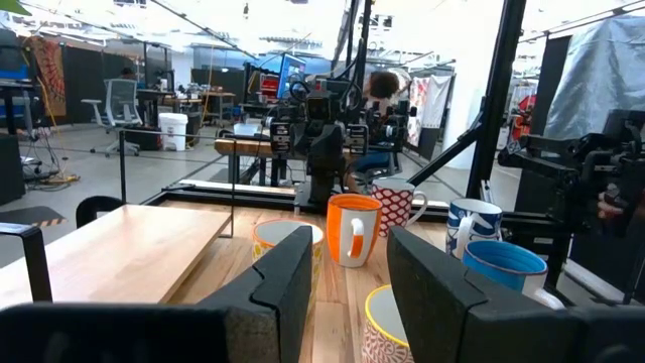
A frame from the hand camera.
Q: Hey, is the patterned mug @ (384, 347) within 8.4 cm of your fingertips right now?
A) Yes
B) No
A: B
Q: lateral offset of the orange-patterned mug @ (364, 216) from the gripper fingers?
A) right by 4.8 cm
B) left by 4.8 cm
A: A
Q: Advance the TCP 20 cm along its approach direction: would it remain short of the orange-patterned mug @ (364, 216)?
A) Yes
B) No
A: A
